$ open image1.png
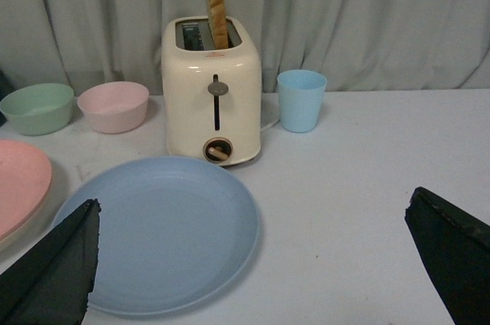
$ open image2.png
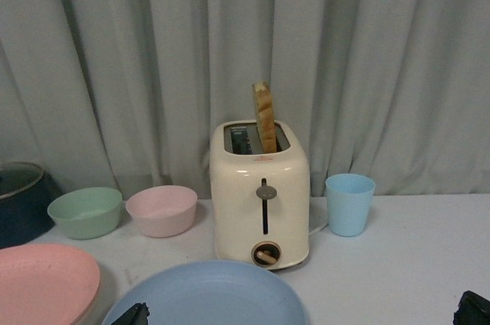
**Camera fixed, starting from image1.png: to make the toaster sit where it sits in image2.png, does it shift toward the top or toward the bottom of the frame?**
toward the bottom

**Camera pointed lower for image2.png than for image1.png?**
no

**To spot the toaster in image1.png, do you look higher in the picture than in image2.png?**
yes

